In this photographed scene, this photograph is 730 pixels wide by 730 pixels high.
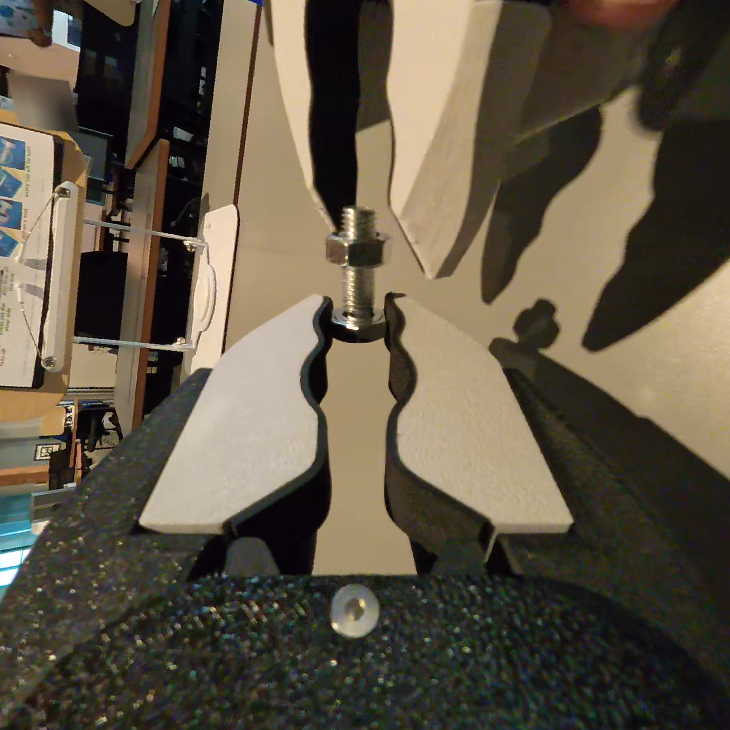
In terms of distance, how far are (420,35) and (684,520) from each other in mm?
140

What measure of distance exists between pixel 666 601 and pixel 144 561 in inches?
2.86

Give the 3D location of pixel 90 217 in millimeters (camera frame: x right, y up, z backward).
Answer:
(-2734, 1486, -3901)

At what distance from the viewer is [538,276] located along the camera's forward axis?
156 millimetres

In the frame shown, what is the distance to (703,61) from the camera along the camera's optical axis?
0.115m

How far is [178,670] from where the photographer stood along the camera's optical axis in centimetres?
4.7

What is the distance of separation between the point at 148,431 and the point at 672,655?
87mm

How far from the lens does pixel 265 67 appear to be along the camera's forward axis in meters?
0.400

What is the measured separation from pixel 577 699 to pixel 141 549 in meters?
0.058

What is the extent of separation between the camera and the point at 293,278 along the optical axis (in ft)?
1.075

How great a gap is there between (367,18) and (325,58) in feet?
0.063

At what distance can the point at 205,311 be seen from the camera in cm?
49.2

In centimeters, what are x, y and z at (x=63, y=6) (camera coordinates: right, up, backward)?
(-161.0, 191.9, -200.0)

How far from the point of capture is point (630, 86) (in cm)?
13.0

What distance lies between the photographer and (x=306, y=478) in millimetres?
72

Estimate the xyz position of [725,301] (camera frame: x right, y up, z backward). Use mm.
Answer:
(99, 18, -112)

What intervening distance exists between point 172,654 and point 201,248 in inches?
22.45

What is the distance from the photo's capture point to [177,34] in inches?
56.28
